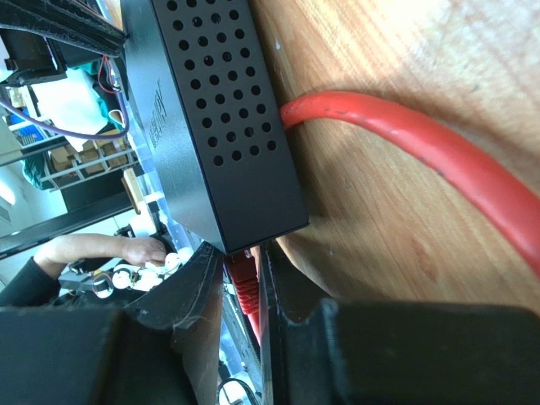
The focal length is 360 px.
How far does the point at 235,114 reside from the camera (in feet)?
0.311

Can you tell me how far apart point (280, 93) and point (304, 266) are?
0.222 ft

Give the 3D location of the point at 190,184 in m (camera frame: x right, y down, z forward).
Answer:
(-0.025, -0.006, 0.114)

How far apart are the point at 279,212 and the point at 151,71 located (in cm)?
6.4

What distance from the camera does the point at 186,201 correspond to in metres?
0.133

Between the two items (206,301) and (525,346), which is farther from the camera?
(206,301)

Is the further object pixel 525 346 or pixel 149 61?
pixel 149 61

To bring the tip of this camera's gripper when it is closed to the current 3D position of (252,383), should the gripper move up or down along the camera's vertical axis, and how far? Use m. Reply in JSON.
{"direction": "down", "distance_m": 0.189}

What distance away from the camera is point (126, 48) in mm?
165

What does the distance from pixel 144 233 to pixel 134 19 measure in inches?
39.88

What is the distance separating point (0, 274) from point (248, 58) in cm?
460.3

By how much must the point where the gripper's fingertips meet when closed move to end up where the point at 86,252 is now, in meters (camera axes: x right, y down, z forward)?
(-0.507, 0.125, 0.839)

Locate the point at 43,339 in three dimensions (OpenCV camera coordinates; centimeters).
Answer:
(-2.0, 1.2, 3.1)

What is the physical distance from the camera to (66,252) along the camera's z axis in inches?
38.51

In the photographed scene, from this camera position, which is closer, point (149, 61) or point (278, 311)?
point (278, 311)

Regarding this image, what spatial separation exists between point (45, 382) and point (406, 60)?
0.214 ft

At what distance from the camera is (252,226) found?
0.321ft

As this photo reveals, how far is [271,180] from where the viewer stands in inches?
3.87

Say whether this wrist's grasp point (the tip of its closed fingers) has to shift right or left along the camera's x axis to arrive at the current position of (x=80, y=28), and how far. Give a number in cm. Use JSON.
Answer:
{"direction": "left", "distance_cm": 6.2}

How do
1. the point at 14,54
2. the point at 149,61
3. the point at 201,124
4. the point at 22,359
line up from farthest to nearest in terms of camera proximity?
the point at 14,54, the point at 149,61, the point at 201,124, the point at 22,359

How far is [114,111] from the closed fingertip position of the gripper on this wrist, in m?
0.816

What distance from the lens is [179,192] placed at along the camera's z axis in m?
0.145

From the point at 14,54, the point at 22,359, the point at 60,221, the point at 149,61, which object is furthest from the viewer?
the point at 60,221

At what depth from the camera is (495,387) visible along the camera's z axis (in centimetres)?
3.1

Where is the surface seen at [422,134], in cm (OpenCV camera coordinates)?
(2.3, -1.0, 5.7)

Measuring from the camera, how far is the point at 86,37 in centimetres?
14.1

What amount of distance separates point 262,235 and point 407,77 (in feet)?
0.175
